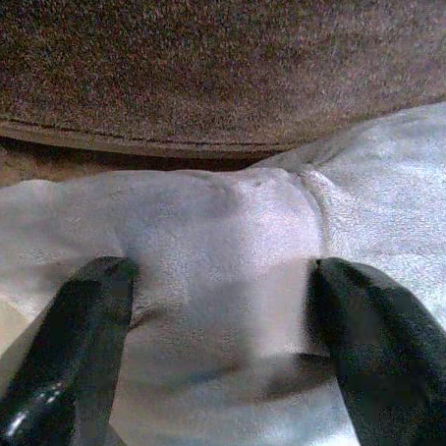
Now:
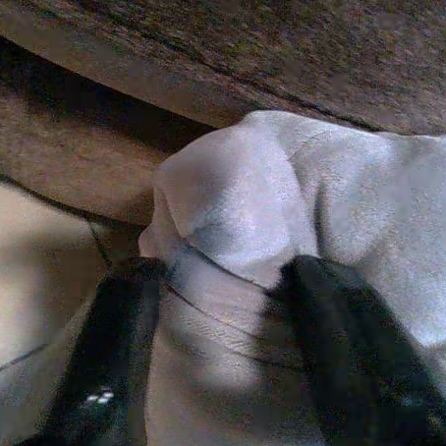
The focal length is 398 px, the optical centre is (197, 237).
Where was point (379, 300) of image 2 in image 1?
on the gripper
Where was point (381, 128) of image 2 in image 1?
[261, 155]
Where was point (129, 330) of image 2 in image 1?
on the gripper
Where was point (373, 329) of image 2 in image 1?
on the gripper
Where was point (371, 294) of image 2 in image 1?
on the gripper
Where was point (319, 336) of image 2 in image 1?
on the gripper
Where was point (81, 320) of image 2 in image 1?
on the gripper
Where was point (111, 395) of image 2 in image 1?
on the gripper
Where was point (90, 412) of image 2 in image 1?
on the gripper
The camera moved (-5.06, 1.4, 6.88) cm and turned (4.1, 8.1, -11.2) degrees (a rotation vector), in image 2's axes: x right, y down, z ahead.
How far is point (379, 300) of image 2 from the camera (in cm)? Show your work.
Match in image 1: it moves with the camera, so can't triangulate
Depth ~ 7.5 cm
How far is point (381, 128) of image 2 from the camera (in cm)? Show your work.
Match in image 1: (261, 155)
Lens distortion: small
With the camera's turn undone = (261, 155) rotated by (-4.1, -8.1, 11.2) degrees = (216, 193)
Disparity in x = 216 - 381 = -165 px
Pixels from centre = 216 - 197 = 19 px
Depth = (focal length * move right - pixels from centre * move ahead) / disparity = (398 * (-5.06) - 19 * 6.88) / (-165) = (-2013.88 - 130.72) / (-165) = -2144.6 / (-165) = 13.0 cm
